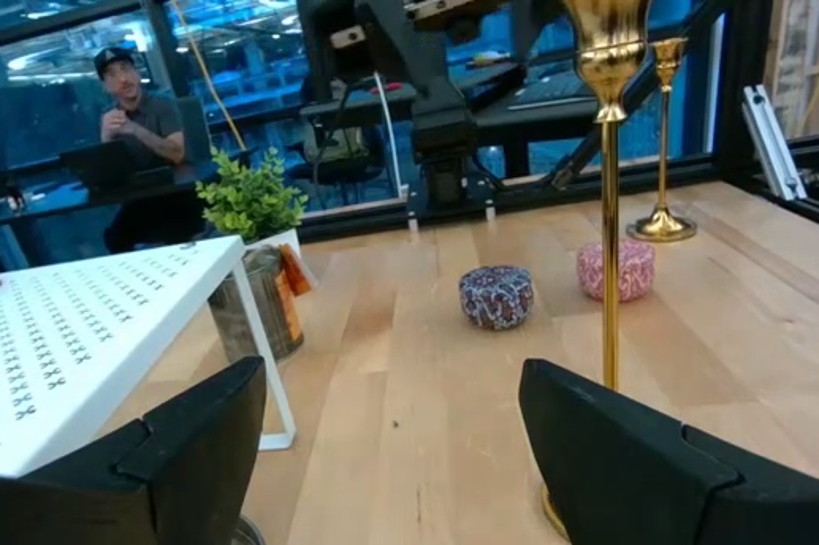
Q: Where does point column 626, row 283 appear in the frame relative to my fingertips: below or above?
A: above
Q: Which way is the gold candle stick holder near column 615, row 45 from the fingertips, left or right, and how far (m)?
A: right 0.090 m
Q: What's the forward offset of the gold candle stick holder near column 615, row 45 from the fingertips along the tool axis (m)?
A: 0.112 m
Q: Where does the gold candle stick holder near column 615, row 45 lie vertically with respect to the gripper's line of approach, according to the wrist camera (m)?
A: up 0.077 m
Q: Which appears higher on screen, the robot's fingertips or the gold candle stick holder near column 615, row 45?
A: the gold candle stick holder near column 615, row 45
